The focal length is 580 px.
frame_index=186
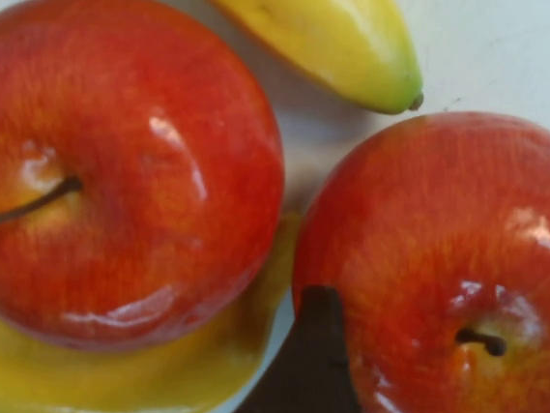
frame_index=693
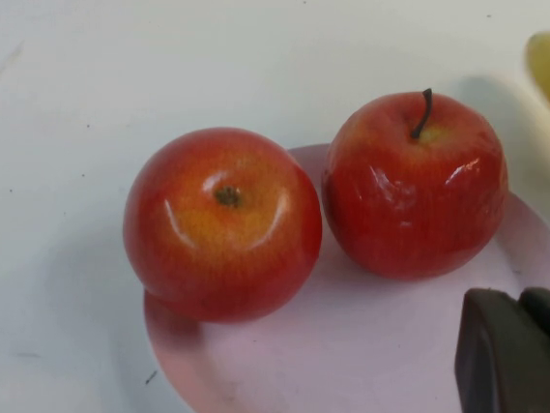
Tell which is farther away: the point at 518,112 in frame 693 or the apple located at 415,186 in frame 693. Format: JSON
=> {"answer": "point at 518,112 in frame 693"}
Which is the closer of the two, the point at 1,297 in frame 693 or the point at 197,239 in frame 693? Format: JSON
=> {"answer": "point at 197,239 in frame 693"}
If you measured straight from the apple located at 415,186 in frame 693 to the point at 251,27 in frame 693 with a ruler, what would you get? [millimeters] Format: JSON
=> {"answer_mm": 199}
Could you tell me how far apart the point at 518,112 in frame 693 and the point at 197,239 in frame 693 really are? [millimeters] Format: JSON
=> {"answer_mm": 195}
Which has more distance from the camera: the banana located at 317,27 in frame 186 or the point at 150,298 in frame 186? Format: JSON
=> {"answer": "banana located at 317,27 in frame 186"}
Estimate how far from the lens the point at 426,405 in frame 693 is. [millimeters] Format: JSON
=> {"answer_mm": 194}
